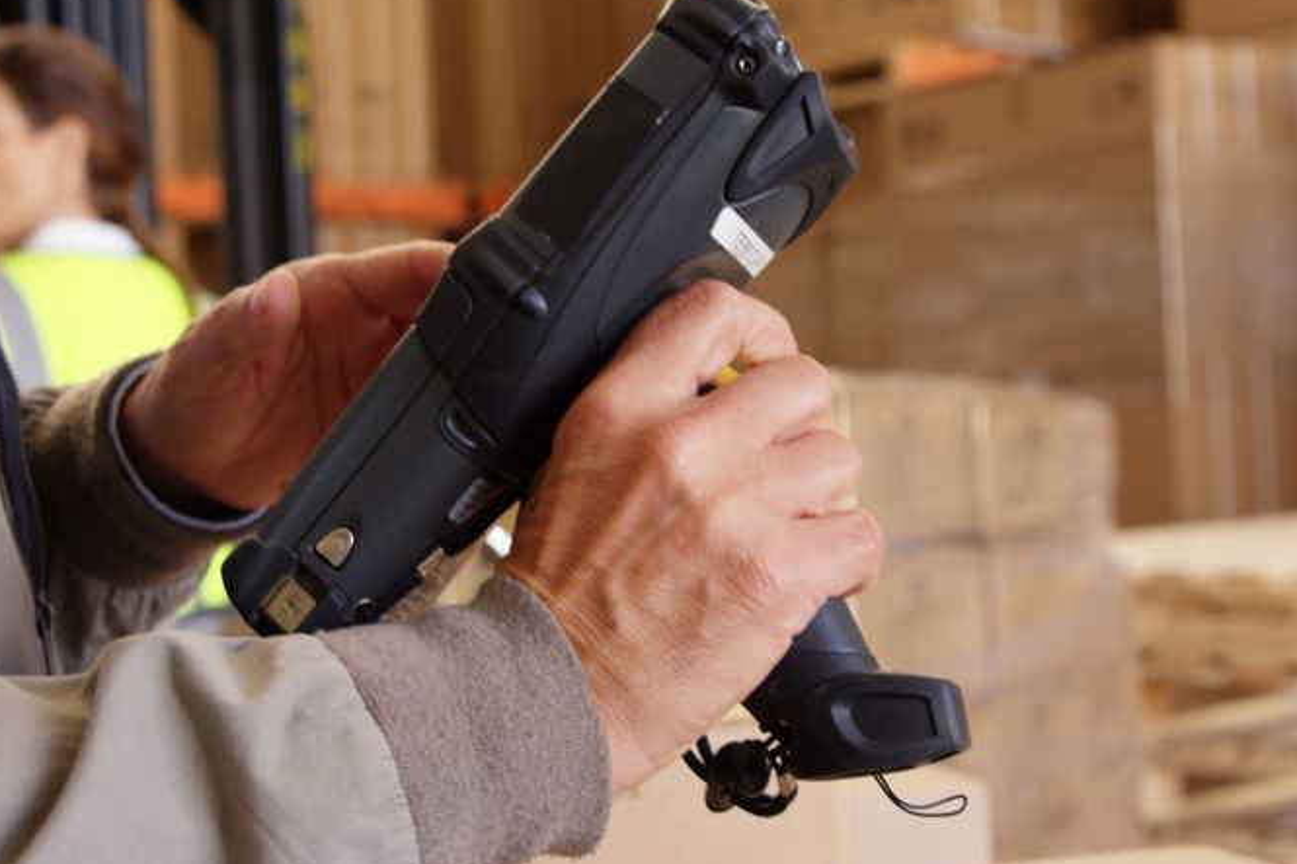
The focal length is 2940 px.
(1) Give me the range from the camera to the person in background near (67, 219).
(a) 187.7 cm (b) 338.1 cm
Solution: b
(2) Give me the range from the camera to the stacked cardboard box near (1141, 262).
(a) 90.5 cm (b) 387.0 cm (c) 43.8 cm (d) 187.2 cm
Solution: b
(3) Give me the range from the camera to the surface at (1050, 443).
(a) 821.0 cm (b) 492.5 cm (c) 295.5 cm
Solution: c
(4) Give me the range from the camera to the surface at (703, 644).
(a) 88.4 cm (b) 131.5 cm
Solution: b
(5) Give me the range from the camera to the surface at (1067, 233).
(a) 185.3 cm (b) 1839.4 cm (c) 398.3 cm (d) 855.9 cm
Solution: c
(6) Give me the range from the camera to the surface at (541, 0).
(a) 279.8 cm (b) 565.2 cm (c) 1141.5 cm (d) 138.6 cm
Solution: b
